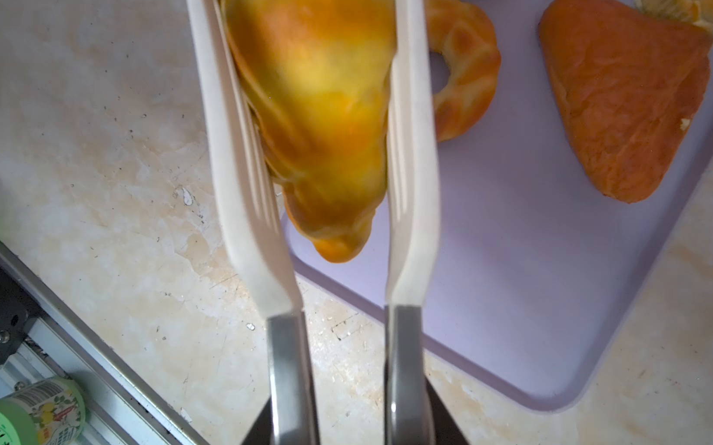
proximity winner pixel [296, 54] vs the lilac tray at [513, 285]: pixel [296, 54]
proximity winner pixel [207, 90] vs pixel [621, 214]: pixel [207, 90]
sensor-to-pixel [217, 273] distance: 26.4 centimetres
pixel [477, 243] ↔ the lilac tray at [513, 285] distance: 4.2 centimetres
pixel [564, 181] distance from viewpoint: 23.2 centimetres
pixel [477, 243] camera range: 23.9 centimetres
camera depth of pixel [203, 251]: 26.5 centimetres
